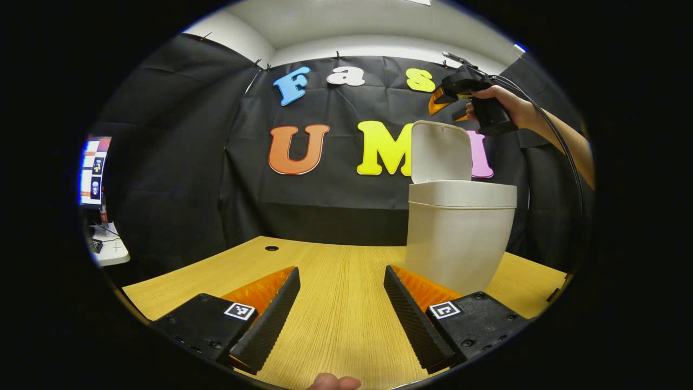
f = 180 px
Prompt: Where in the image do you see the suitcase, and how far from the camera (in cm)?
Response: I don't see the suitcase anywhere in the frame.

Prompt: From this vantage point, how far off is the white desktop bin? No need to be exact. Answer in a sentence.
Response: That's 20 centimeters.

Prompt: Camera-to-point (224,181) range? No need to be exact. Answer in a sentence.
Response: Its depth is about 70 centimeters.

